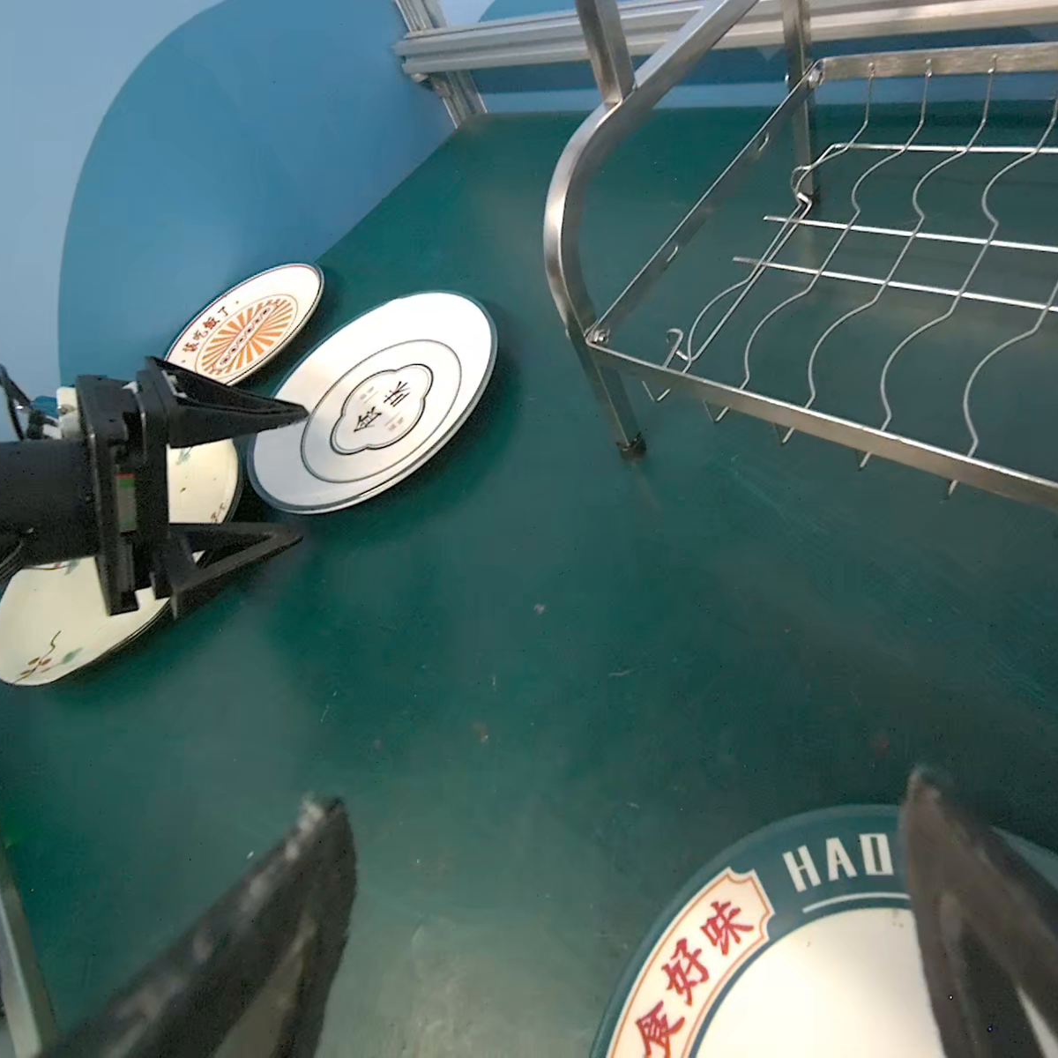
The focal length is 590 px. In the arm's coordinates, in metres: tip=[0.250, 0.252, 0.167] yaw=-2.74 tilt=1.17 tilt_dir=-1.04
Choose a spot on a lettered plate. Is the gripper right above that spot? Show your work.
Lettered plate: at (392, 380)
Where the gripper would land: (738, 933)
Gap right in the image ≈ -0.225 m
Gap up in the image ≈ 0.338 m
Image right, in the arm's axes = (cos(yaw), sin(yaw)) = (cos(-2.74), sin(-2.74)) = (-0.920, -0.391)
Image up, in the arm's axes = (-sin(yaw), cos(yaw)) = (0.391, -0.920)
Move = gap right × image right + gap up × image up = -0.225 × (-0.920, -0.391) + 0.338 × (0.391, -0.920) = (0.339, -0.223) m
Goal = tip + move = (0.250, 0.252) + (0.339, -0.223) = (0.589, 0.029) m
Distance to move = √(0.339² + (-0.223)²) = 0.406 m
Lined up (within 0.02 m)? 0.406 ≥ 0.02, so no
